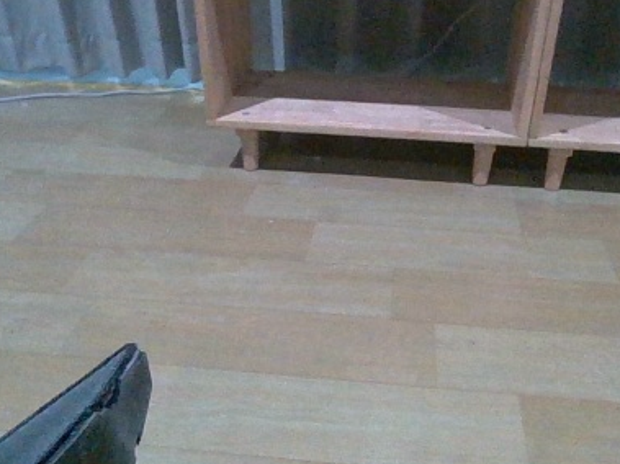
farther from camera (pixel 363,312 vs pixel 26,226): pixel 26,226
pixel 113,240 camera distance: 1107 millimeters
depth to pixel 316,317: 935 millimeters
